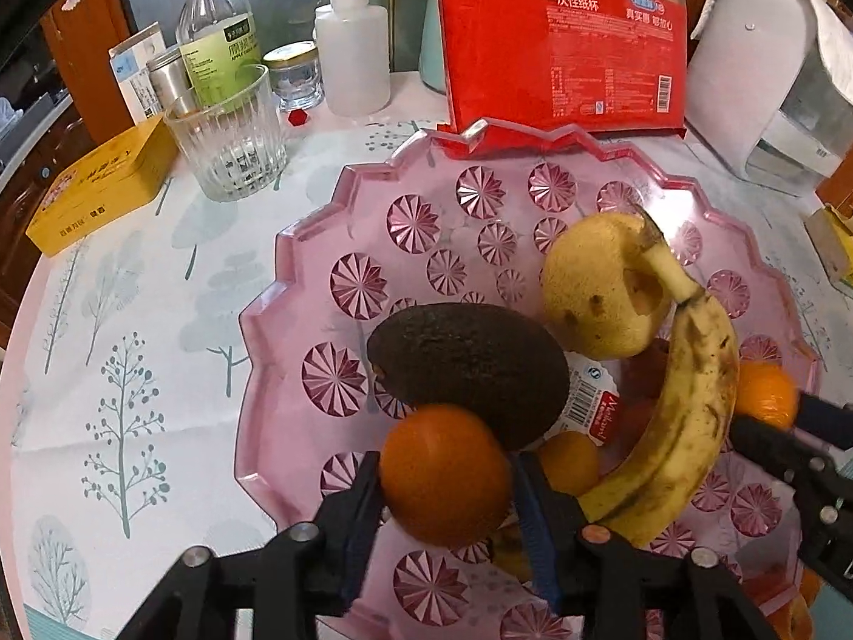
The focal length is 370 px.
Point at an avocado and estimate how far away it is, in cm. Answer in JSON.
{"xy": [489, 360], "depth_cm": 12.8}
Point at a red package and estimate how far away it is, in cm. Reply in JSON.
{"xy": [546, 81], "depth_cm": 20.3}
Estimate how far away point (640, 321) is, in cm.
14.5
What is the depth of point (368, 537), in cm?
8.5
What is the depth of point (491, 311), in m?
0.135
